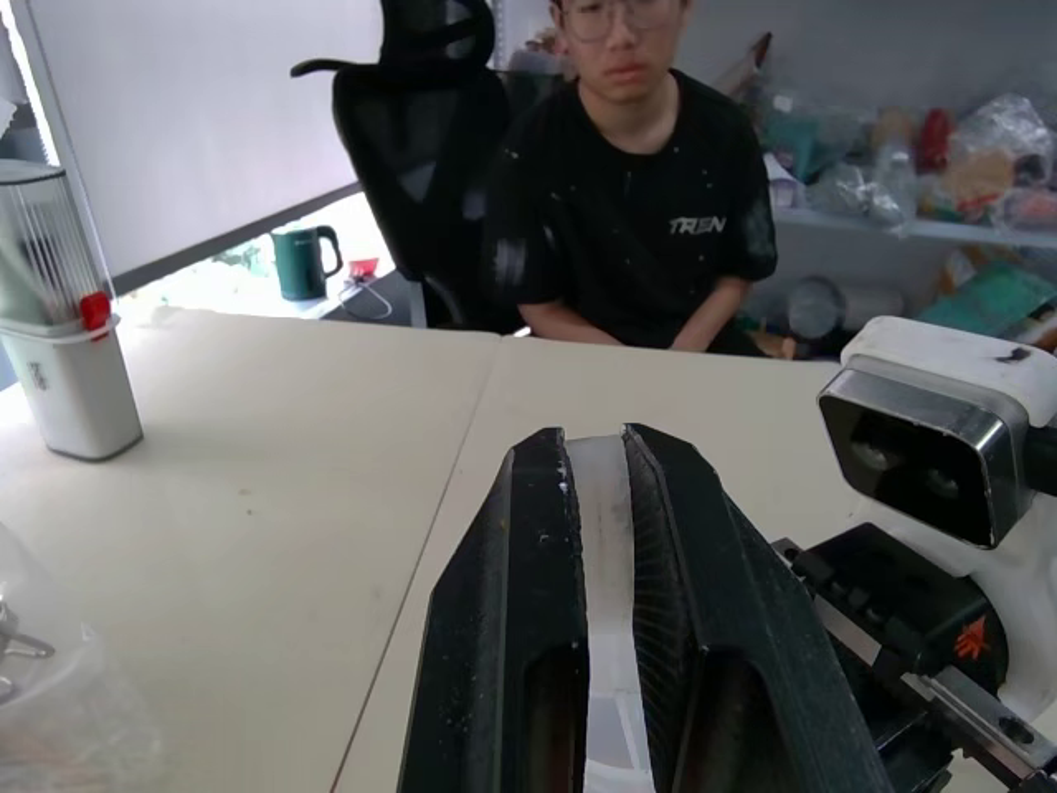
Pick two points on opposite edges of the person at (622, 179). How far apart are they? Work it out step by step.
True size ~ 38.9 cm
Endpoints: (489, 179), (767, 179)
Apparent size = 767 - 489 = 278 px
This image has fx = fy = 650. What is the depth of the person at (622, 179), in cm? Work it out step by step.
Distance = focal length * true size / apparent size = 650 * 38.9 / 278 = 91.0 cm
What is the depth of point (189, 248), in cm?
108.9
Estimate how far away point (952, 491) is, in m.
0.145
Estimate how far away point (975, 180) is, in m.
1.345
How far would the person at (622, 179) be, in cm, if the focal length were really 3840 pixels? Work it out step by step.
Distance = focal length * true size / apparent size = 3840 * 38.9 / 278 = 537.3 cm
